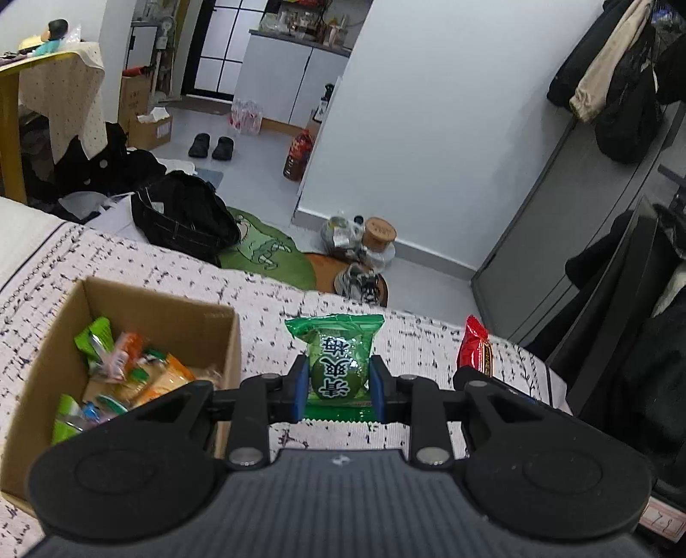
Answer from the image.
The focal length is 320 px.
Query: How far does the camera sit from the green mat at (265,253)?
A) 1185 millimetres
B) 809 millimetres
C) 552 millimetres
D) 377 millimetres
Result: A
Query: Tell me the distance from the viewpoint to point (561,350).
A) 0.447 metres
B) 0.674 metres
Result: A
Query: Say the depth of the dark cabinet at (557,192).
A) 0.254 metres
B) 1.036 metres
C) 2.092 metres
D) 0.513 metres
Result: B
